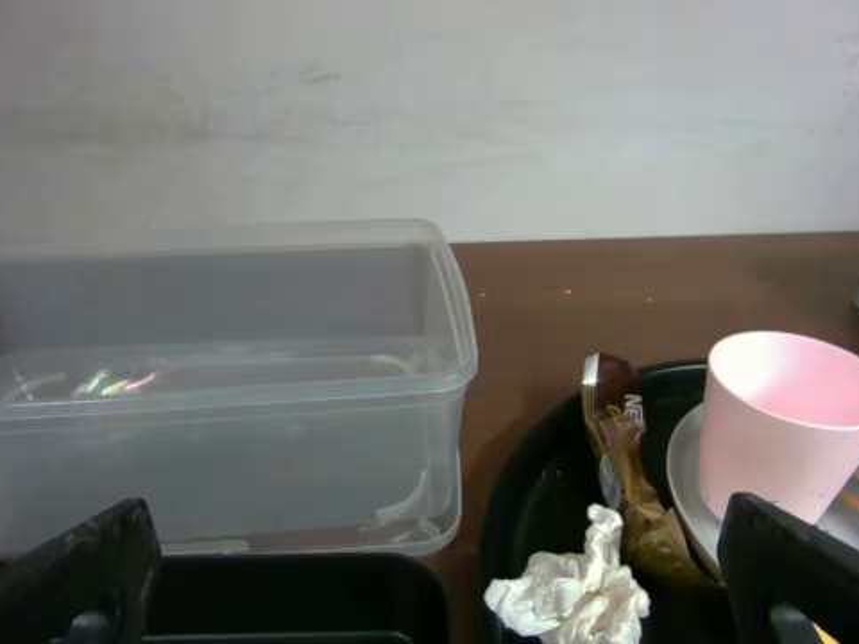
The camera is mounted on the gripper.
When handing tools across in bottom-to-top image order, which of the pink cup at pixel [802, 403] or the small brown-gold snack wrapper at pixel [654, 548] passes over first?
the small brown-gold snack wrapper
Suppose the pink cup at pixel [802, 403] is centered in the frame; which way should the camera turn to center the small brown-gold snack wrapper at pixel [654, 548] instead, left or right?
left
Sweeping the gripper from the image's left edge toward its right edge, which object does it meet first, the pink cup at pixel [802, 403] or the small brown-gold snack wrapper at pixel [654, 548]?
the small brown-gold snack wrapper
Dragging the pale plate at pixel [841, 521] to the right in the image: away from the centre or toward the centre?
away from the centre
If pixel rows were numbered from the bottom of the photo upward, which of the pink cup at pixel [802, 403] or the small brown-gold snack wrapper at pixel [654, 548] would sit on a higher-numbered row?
the pink cup
